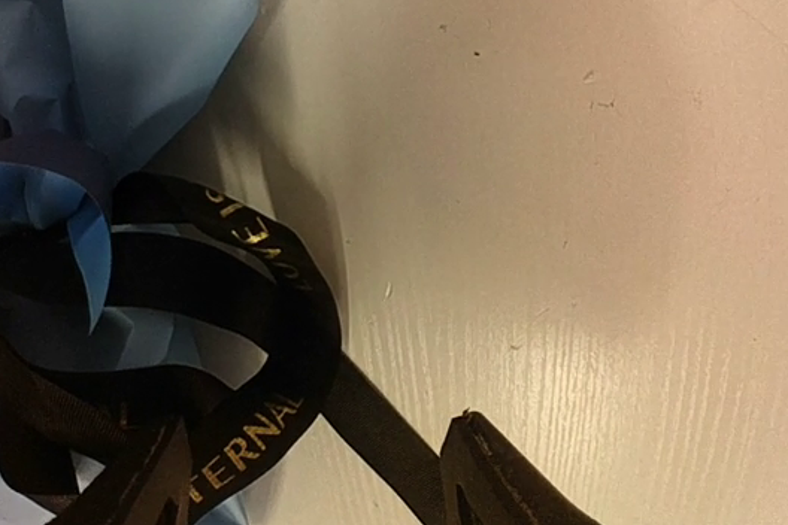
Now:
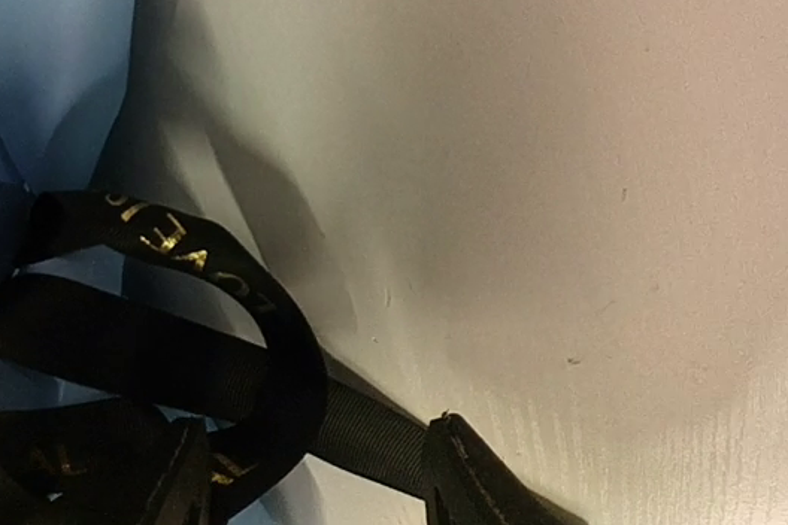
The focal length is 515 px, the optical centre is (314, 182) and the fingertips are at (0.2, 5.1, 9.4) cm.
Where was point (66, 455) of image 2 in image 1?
[126, 412]
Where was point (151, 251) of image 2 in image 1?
[234, 239]
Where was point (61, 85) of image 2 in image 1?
[164, 84]
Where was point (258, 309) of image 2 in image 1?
[298, 287]
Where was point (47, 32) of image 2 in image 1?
[168, 35]
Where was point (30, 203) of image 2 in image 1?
[117, 177]
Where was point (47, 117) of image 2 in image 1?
[140, 106]
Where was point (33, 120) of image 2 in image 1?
[126, 106]
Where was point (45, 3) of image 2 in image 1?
[174, 12]
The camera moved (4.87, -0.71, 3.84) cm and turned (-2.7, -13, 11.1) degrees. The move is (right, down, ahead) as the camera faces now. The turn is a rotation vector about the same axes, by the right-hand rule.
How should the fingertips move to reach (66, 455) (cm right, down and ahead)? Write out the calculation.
Match in image 1: (126, 412)
Lens distortion: too large to triangulate
Depth ≈ 10.4 cm
Right of the camera ≈ -6.1 cm
Down from the camera ≈ 6.7 cm
Offset = (right, down, depth) − fingertips = (-6.1, 6.7, 10.4) − (0.2, 5.1, 9.4) = (-6.3, 1.6, 1.0) cm
Between the fingers? no
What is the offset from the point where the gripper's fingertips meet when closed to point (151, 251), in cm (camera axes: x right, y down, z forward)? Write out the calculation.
Match in image 1: (234, 239)
Lens distortion: small
Corrected for the turn = (234, 239) rotated by (2.7, 13, -11.1) degrees = (361, 217)
Disparity in x = 361 − 151 = 210 px
Pixels from centre = 361 − 314 = 47 px
Depth = (focal length × move right − pixels from centre × move ahead) / disparity = (515 × 4.87 − 47 × 3.84) / 210 = (2508.05 − 180.48) / 210 = 2327.57 / 210 = 11.1 cm
Right of the camera ≈ -3.7 cm
Down from the camera ≈ 1.5 cm
Offset = (right, down, depth) − fingertips = (-3.7, 1.5, 11.1) − (0.2, 5.1, 9.4) = (-3.9, -3.6, 1.7) cm
Between the fingers? no
